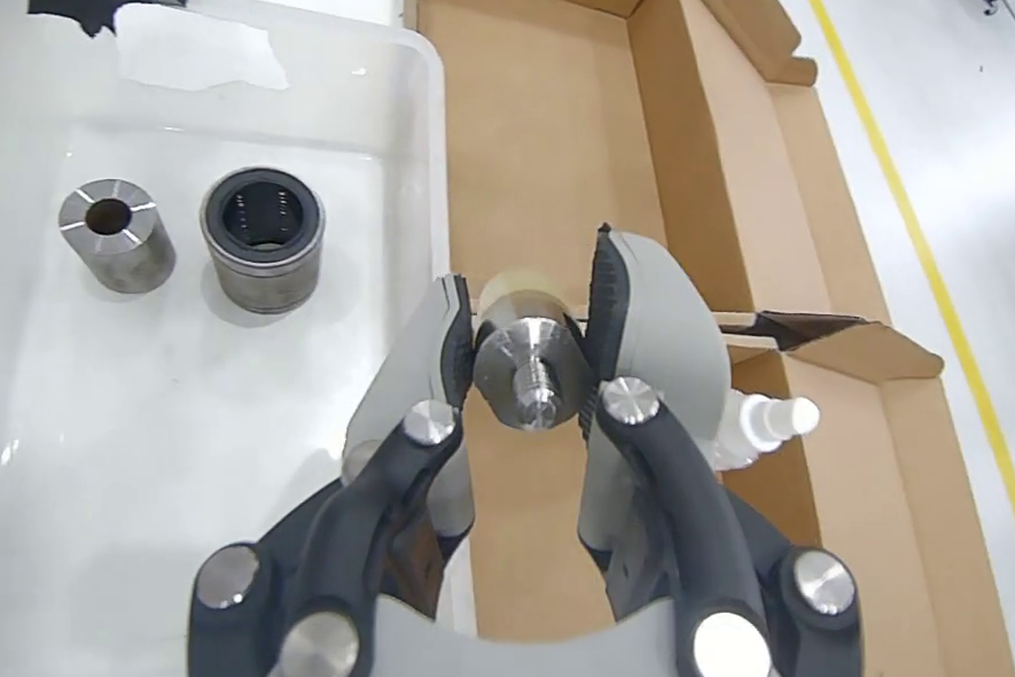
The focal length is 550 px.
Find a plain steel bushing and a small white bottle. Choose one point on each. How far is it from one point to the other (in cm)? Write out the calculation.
Plain steel bushing: at (118, 238), depth ~ 23.8 cm
Small white bottle: at (768, 420), depth ~ 24.3 cm
Difference across the image ~ 30.0 cm
Depth difference = 24.3 - 23.8 = 0.5 cm
Total distance = sqrt(difference across the image**2 + depth difference**2) = sqrt(30.0**2 + 0.5**2) = 30.0 cm
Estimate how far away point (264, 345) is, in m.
0.293
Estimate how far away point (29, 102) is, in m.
0.267
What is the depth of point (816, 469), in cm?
32.3
